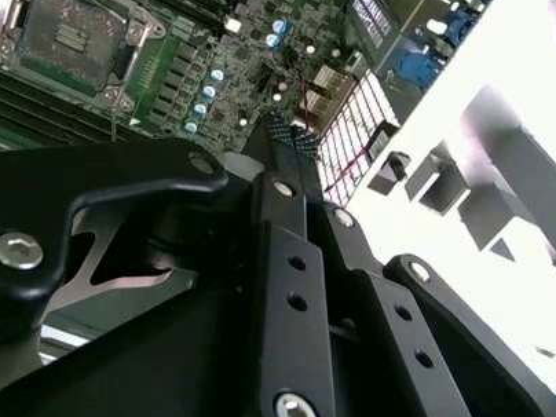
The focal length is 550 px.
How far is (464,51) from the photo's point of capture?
0.19 m

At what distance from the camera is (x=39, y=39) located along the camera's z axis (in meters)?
0.33

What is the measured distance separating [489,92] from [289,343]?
0.35 metres

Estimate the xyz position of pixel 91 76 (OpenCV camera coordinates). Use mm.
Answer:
(-120, -85, 342)

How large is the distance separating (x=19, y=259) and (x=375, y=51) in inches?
8.25

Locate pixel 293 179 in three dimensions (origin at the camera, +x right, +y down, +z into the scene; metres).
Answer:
(0.004, -0.007, 0.133)

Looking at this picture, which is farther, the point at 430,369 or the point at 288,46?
the point at 288,46

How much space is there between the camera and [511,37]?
18.9cm

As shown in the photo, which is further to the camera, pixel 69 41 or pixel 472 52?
pixel 69 41

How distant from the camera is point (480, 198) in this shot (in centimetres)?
42.3

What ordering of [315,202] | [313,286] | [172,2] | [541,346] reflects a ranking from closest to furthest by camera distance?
1. [313,286]
2. [315,202]
3. [172,2]
4. [541,346]

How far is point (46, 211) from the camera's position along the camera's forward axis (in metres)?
0.08

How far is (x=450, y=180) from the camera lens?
1.274 ft

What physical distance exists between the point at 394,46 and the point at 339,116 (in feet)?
0.31

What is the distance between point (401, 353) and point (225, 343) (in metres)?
0.03

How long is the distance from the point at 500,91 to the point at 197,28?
0.21 metres

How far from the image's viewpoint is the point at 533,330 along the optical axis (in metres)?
0.52

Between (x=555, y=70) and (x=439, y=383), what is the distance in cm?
35.0

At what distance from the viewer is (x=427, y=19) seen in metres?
0.23

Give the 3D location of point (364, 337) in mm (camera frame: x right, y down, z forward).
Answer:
(14, 22, 94)

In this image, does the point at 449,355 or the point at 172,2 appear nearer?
the point at 449,355

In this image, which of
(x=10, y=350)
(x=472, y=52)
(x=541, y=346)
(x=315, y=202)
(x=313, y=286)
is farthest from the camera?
(x=541, y=346)

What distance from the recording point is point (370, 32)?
0.27 meters
